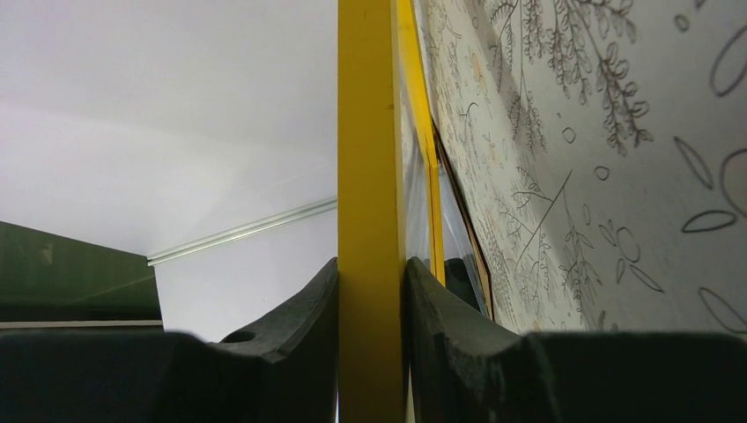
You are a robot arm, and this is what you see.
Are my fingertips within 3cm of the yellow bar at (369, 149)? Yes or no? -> no
